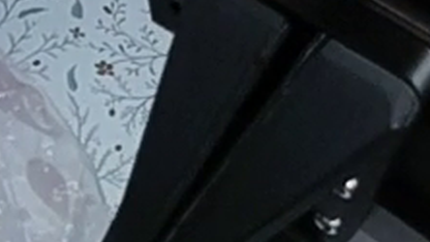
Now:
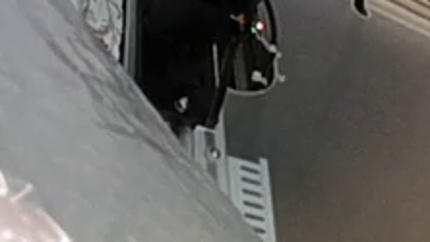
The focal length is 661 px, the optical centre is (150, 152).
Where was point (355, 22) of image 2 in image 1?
out of view
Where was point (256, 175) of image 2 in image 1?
out of view
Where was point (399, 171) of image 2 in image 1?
out of view
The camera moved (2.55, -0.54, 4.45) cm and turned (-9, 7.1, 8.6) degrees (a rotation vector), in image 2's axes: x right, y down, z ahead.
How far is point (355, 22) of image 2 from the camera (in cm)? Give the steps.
Same point in image 1: out of view, so can't triangulate
Depth ~ 72.8 cm
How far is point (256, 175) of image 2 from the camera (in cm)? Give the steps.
Same point in image 1: out of view, so can't triangulate
Depth ~ 53.0 cm
